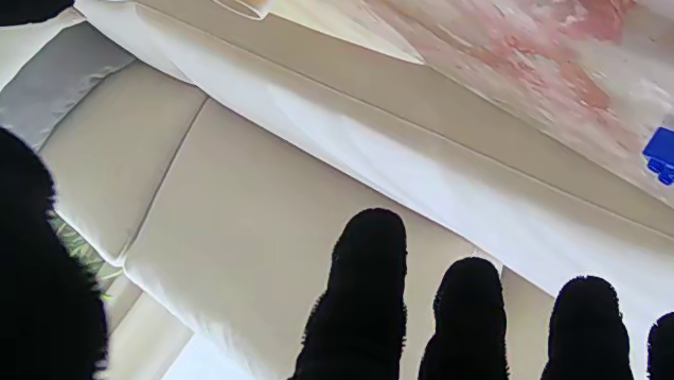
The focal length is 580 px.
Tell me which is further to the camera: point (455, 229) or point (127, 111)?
point (127, 111)

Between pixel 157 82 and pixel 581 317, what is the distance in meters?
0.684

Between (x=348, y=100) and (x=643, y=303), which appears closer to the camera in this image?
(x=643, y=303)

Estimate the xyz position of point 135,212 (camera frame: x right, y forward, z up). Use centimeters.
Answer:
(-21.8, 68.9, -2.3)

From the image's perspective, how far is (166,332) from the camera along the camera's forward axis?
634mm

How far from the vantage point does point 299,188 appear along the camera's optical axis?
24.41 inches

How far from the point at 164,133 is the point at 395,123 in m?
0.285

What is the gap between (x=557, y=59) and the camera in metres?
0.306

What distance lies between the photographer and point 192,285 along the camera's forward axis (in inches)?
25.06

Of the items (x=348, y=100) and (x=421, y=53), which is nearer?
(x=421, y=53)

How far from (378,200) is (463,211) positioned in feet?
0.289

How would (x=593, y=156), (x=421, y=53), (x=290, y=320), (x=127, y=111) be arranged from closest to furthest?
(x=593, y=156), (x=421, y=53), (x=290, y=320), (x=127, y=111)

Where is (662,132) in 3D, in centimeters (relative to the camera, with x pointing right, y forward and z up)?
(17.9, 29.3, 3.1)

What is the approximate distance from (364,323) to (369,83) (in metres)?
0.511

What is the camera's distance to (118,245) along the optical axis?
26.94 inches

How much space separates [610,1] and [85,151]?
0.670m

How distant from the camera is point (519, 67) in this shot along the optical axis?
1.203 ft

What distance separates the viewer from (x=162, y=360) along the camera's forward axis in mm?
628

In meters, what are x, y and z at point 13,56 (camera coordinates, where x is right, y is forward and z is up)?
(-0.430, 0.850, 0.183)

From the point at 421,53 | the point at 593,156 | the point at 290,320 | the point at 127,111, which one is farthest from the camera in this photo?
the point at 127,111

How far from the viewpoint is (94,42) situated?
79.7cm

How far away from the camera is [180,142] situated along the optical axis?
0.694 meters

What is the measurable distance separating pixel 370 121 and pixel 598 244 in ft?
0.819
